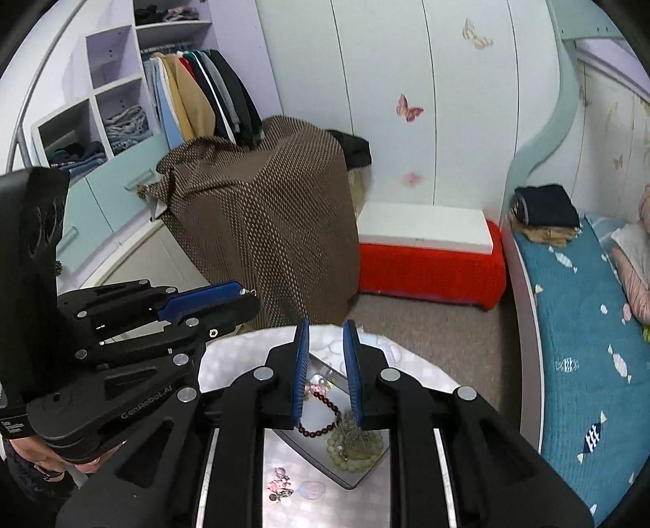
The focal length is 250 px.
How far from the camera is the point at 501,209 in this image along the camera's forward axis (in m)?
1.025

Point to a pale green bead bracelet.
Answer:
[356,447]

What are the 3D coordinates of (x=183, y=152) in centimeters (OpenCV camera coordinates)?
(-52.9, -41.9, 76.2)

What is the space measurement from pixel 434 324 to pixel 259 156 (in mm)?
1031

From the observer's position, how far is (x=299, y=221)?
2.351ft

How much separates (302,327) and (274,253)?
552 millimetres

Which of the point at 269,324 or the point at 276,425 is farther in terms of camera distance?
the point at 269,324

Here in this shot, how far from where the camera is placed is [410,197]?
3.955 ft

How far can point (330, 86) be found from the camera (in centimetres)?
94.9

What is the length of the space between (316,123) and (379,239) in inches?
25.84

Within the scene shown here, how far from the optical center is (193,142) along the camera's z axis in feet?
2.565

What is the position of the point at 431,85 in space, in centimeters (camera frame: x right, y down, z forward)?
(45.5, -76.3, 79.5)

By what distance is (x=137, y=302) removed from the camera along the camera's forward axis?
118 mm

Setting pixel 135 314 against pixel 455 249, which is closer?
pixel 135 314

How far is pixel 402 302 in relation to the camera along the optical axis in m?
1.232

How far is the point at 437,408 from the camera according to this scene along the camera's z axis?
0.063 metres

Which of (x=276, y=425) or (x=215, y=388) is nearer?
(x=276, y=425)

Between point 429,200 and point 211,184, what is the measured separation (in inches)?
40.01
